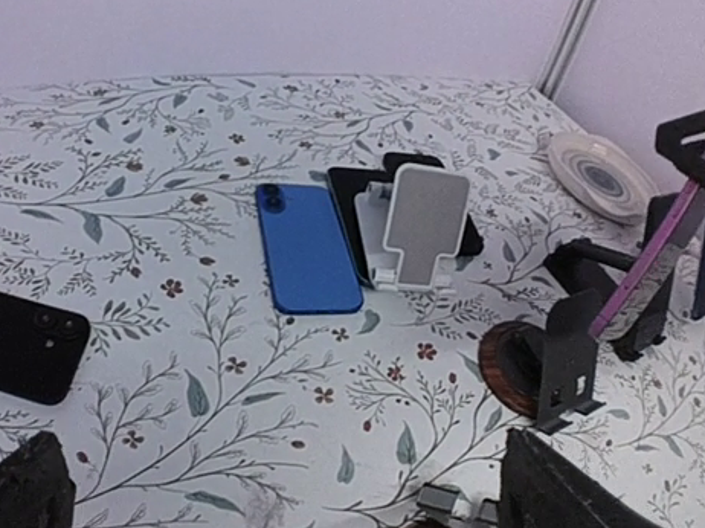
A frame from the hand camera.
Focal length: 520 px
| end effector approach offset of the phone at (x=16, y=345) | 17 cm |
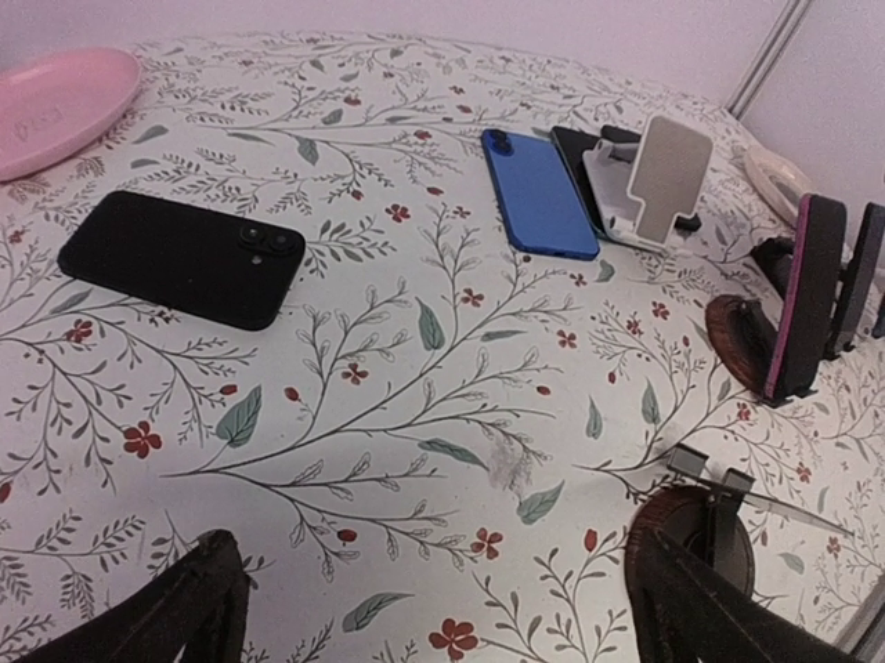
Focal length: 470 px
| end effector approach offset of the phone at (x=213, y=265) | 17 cm |
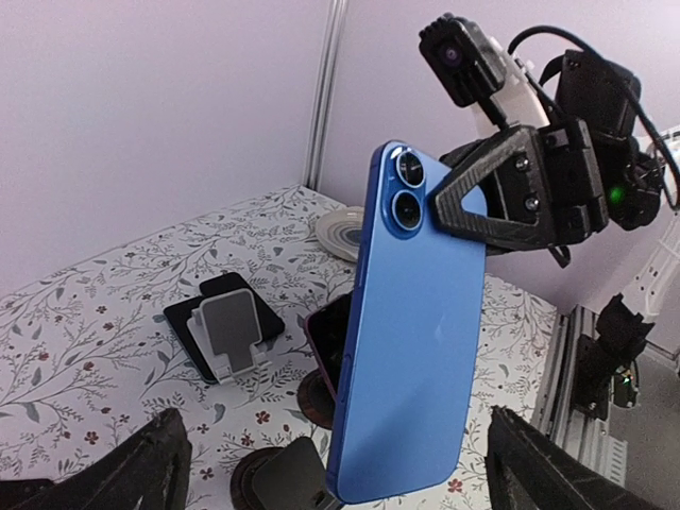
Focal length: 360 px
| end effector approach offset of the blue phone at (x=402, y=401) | 3 cm |
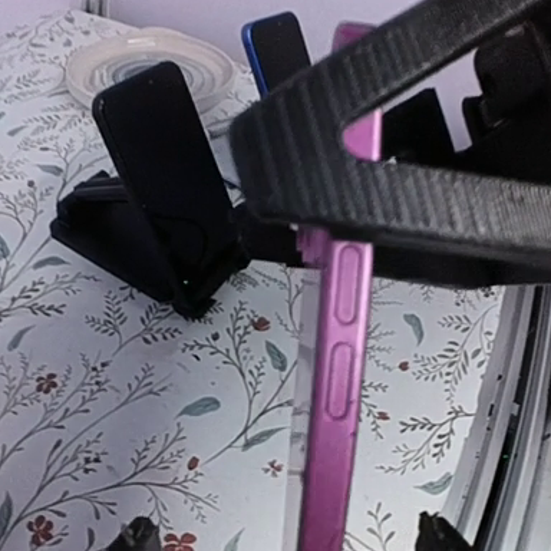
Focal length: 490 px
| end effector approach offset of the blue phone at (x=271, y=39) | 31 cm |
